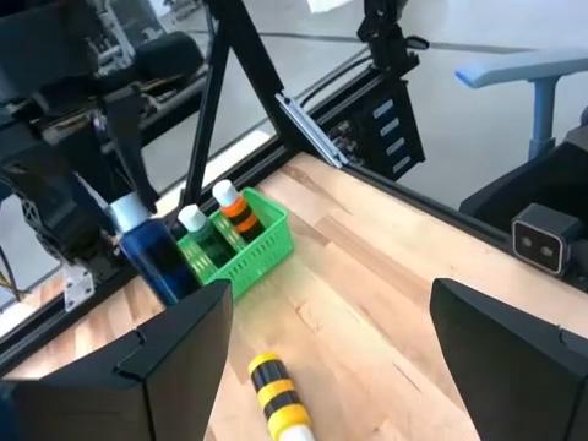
Suppose a leash fixed at the camera lets a toy go as far as the orange-capped bottle @ (238,212) at most. Could the toy get to the yellow-and-black tube @ (287,417)?
Yes
Turned upside down, would this picture show the orange-capped bottle @ (238,212) on the gripper's right?
Yes
Seen from the wrist camera, if the orange-capped bottle @ (238,212) were carried over to a box held by the gripper, which way would the orange-capped bottle @ (238,212) move, left or right?
Right
